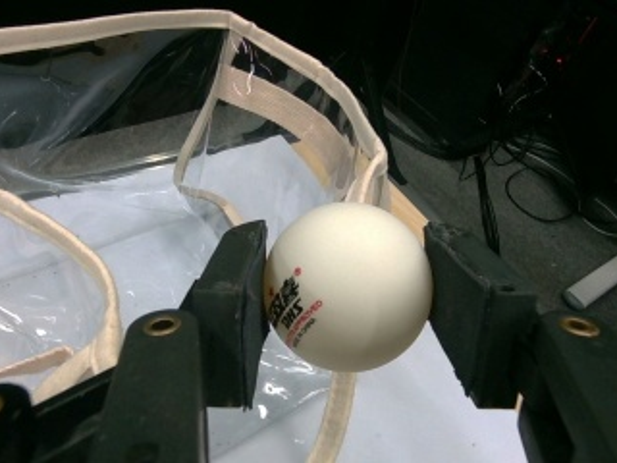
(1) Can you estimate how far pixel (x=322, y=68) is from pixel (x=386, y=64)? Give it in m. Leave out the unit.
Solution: 1.27
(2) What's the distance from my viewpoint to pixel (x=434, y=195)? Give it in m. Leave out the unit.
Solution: 1.45
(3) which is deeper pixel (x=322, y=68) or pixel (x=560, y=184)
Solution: pixel (x=560, y=184)
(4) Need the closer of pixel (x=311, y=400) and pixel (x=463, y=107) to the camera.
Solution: pixel (x=311, y=400)
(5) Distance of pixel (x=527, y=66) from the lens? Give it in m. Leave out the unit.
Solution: 1.53
